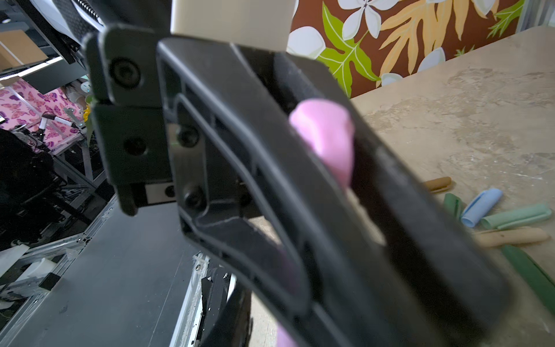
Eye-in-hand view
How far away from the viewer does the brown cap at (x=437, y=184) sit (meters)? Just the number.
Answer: 0.266
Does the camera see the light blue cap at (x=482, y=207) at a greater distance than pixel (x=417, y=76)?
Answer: no
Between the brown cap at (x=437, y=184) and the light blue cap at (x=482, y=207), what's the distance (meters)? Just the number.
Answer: 0.051
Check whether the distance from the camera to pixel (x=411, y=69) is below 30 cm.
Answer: no
